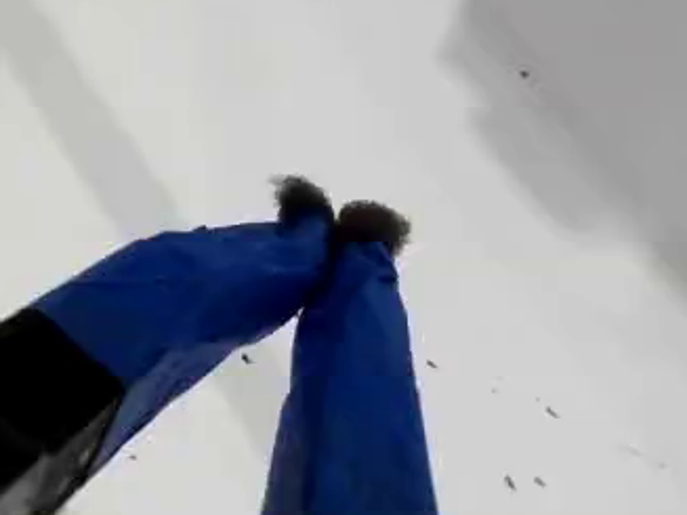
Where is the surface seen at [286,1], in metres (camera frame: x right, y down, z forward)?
(-0.015, -0.066, 0.269)

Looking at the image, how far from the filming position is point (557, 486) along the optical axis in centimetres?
26.4

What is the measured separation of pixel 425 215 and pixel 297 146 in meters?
0.04

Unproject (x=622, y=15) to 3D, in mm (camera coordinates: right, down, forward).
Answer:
(58, -50, 220)

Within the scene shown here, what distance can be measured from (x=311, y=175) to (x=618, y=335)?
0.303 ft

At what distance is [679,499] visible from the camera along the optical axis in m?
0.25

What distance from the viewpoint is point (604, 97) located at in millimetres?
227

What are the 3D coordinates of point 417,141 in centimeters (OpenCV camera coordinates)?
(1.8, -2.9, 25.7)

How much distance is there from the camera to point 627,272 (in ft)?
0.77

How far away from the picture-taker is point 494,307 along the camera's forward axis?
25.9cm

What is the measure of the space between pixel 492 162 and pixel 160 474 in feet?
0.61

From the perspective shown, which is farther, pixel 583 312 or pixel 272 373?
pixel 272 373

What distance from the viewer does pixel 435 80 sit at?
24.9cm

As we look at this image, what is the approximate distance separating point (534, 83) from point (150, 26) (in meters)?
0.12

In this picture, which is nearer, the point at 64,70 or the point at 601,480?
the point at 601,480

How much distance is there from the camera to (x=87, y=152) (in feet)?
1.12

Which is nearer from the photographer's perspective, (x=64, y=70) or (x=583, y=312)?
(x=583, y=312)

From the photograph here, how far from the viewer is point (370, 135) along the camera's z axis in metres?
0.27

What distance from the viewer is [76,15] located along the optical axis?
0.33 meters

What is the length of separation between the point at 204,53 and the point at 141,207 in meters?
0.06

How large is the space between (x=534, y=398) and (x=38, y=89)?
19.8 centimetres
